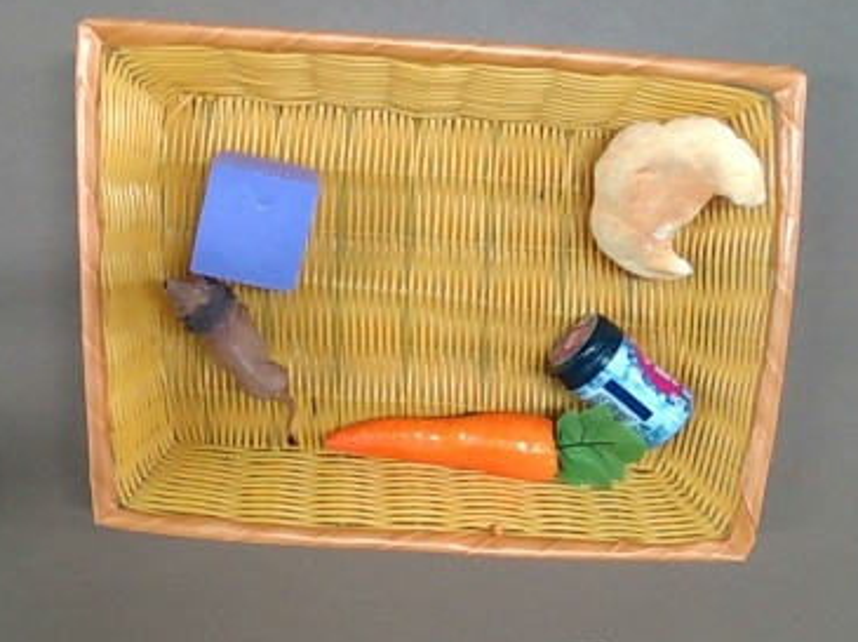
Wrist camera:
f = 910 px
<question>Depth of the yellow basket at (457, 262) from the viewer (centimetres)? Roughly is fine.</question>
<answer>56 cm from the camera.</answer>
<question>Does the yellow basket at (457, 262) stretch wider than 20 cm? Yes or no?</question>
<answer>yes</answer>
